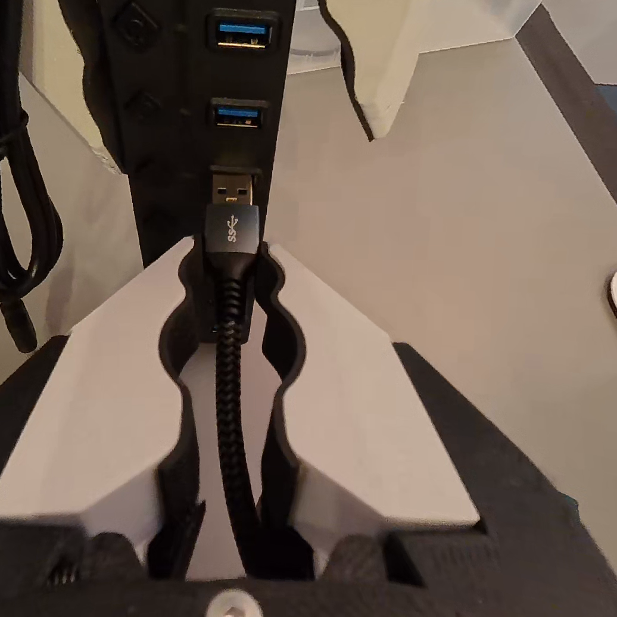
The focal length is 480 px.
Of point 273,418 and point 577,127, the more remote from the camera is point 577,127.
The range from the camera to point 613,161 is 381 mm.
In camera coordinates, point 479,314 has a depth of 283 mm.
The segment joining point 513,349 and point 588,348 has a length of 44 mm.
